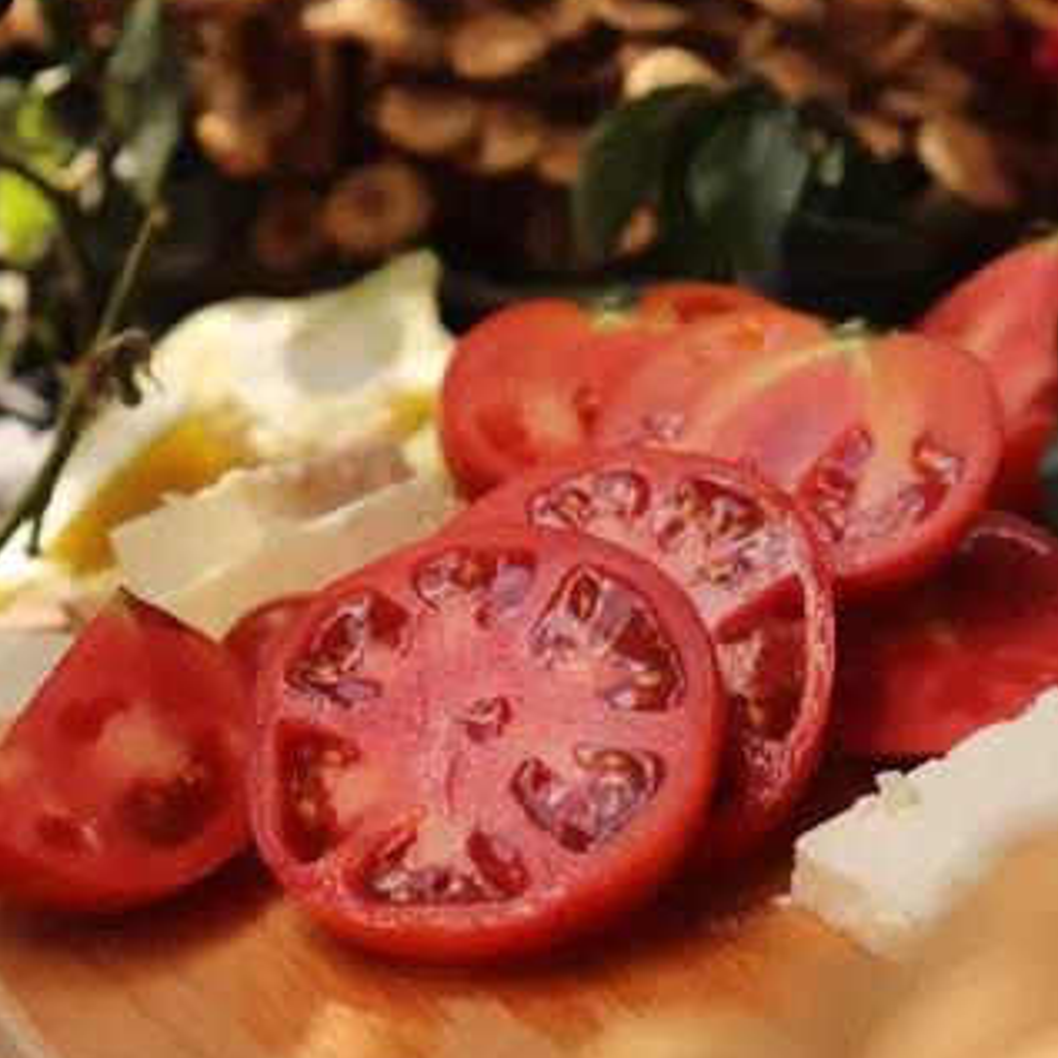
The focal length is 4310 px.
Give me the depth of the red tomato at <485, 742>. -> approximately 667 mm
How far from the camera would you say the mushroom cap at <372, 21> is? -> approximately 852 mm
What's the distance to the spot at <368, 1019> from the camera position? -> approximately 653 mm
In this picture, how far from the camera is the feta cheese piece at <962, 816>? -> approximately 665 mm
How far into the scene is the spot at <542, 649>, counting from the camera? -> approximately 675 mm
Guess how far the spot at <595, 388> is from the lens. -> approximately 771 mm
